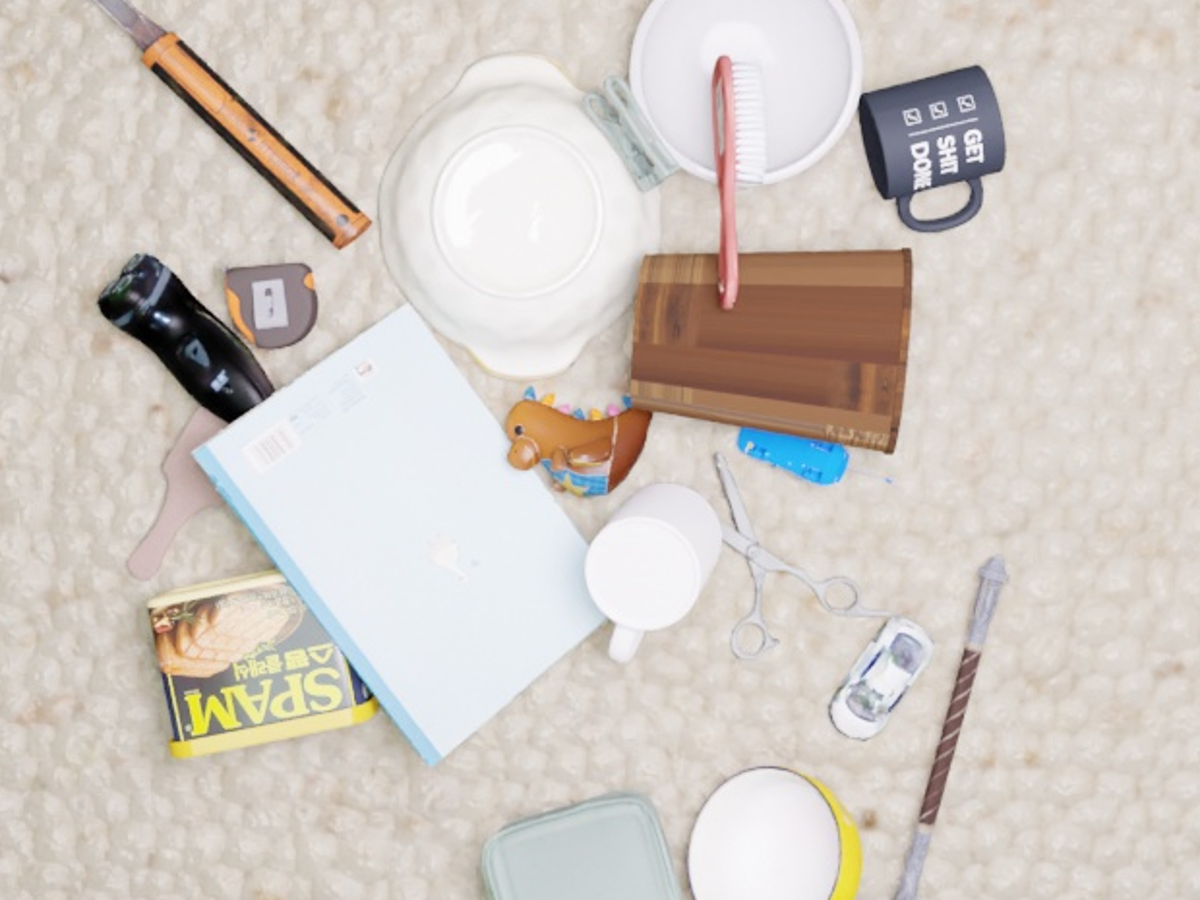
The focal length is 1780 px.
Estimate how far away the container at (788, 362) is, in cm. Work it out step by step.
Edge pixels: (630, 355), (907, 353)
True size parallel to the image plane: about 17.7 cm
Size in pixels = sqrt((907 - 630)^2 + (355 - 353)^2) = 277 px
Distance = focal length * true size / size in pixels = 1780 * 17.7 / 277 = 113.7 cm
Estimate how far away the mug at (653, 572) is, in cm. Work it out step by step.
Edge pixels: (710, 503), (601, 613)
True size parallel to the image plane: about 10.1 cm
Size in pixels = sqrt((710 - 601)^2 + (613 - 503)^2) = 155 px
Distance = focal length * true size / size in pixels = 1780 * 10.1 / 155 = 116.0 cm
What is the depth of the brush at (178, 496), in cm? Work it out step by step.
Edge pixels: (208, 410), (146, 580)
True size parallel to the image plane: about 12.2 cm
Size in pixels = sqrt((208 - 146)^2 + (580 - 410)^2) = 181 px
Distance = focal length * true size / size in pixels = 1780 * 12.2 / 181 = 120.0 cm
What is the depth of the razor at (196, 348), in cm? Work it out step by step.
Edge pixels: (117, 276), (257, 404)
True size parallel to the image plane: about 12.4 cm
Size in pixels = sqrt((257 - 117)^2 + (404 - 276)^2) = 190 px
Distance = focal length * true size / size in pixels = 1780 * 12.4 / 190 = 116.2 cm
